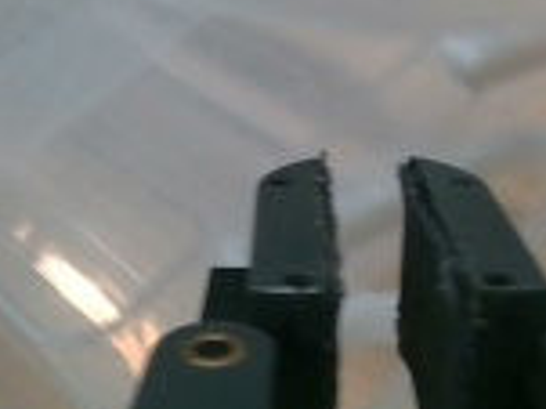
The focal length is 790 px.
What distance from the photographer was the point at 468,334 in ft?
0.251

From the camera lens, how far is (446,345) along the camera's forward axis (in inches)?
3.21

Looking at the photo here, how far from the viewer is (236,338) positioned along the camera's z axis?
0.243ft

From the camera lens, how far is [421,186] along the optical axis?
0.105 metres

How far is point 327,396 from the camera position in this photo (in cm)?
8.1

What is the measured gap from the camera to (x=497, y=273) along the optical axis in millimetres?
78

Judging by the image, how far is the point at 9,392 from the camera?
0.244 m

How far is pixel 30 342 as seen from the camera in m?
0.250

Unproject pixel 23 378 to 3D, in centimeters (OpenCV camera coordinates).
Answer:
(-7.6, 5.3, 24.6)

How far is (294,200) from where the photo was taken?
3.90 inches
